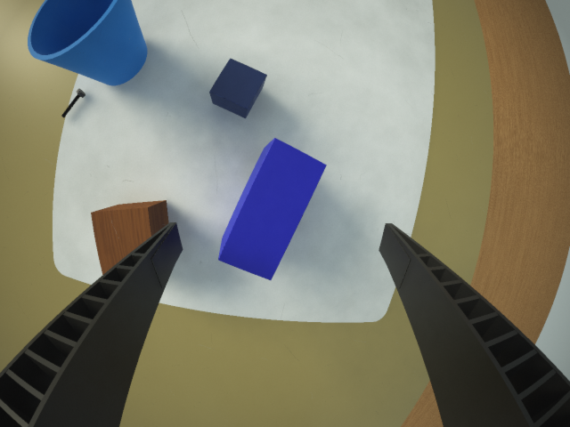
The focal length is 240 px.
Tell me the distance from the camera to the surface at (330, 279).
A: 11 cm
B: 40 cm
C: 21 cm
C
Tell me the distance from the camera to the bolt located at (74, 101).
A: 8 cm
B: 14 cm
B
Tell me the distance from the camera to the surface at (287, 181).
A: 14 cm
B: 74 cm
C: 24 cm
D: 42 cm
A
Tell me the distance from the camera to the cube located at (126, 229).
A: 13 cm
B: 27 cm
A
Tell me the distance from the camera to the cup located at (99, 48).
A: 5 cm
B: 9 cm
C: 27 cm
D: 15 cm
B
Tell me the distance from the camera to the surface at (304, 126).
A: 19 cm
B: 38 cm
A
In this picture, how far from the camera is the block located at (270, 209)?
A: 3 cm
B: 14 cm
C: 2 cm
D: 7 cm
B
